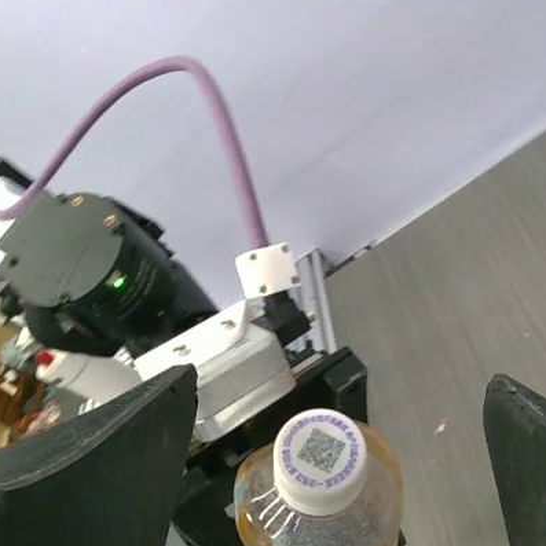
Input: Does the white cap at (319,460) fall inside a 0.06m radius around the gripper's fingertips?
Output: yes
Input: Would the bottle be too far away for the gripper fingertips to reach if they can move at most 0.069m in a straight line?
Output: no
